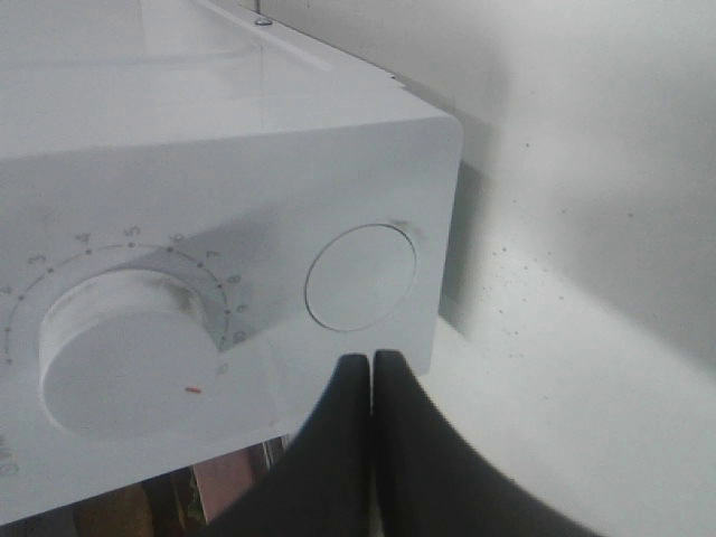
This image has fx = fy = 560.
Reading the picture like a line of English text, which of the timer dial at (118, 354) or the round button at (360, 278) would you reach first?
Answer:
the timer dial
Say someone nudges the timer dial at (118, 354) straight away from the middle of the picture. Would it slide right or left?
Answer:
left
